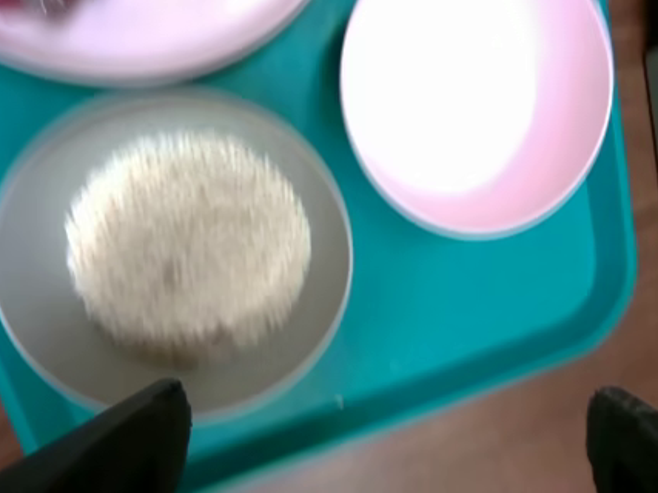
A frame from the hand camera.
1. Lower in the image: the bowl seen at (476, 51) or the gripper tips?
The gripper tips are lower in the image.
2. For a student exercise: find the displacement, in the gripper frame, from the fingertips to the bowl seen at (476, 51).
The move is 1.6 in to the right, 1.8 in up and 6.8 in forward.
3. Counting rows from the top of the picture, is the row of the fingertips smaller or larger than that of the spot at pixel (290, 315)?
The row number is larger for the fingertips.
